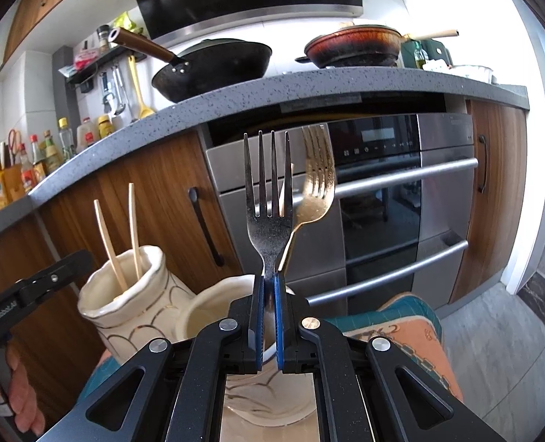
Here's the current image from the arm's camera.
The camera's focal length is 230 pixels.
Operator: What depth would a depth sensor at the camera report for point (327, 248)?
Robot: 425 mm
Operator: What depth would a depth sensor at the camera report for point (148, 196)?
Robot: 353 mm
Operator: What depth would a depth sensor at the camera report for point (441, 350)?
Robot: 156 mm
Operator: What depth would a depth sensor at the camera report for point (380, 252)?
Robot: 443 mm
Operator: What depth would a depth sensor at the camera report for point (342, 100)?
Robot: 421 mm
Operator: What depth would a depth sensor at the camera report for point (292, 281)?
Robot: 450 mm
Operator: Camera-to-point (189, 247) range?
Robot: 397 mm
